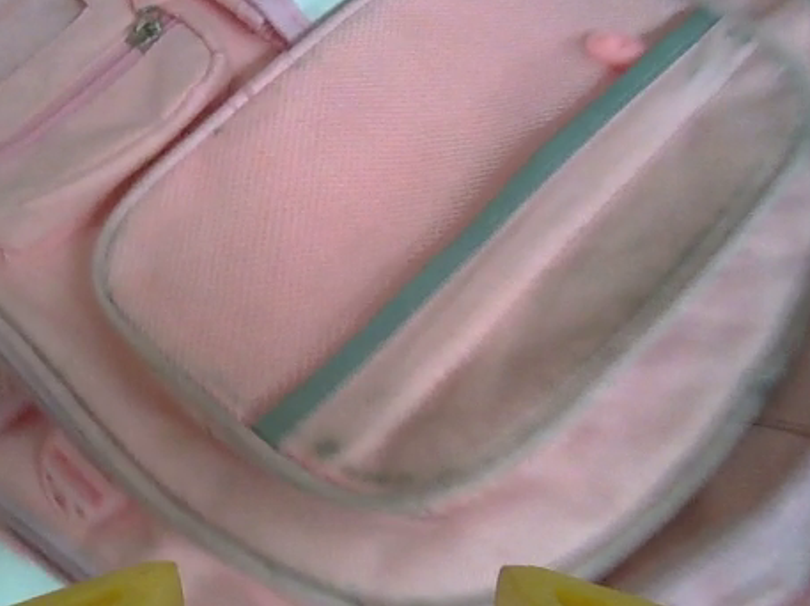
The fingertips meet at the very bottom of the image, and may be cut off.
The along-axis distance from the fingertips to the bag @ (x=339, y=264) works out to 130 mm.
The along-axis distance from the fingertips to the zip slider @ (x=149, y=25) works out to 202 mm.
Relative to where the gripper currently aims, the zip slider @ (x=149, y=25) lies 65 mm to the left and 64 mm up.
